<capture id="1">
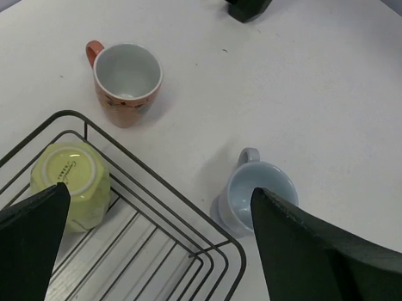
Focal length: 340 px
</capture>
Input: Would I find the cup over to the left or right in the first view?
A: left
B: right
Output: A
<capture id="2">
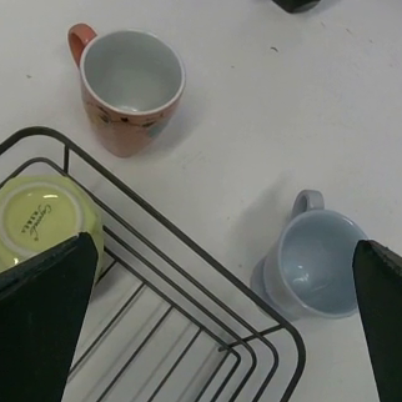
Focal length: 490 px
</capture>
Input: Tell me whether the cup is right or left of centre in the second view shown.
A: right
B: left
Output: B
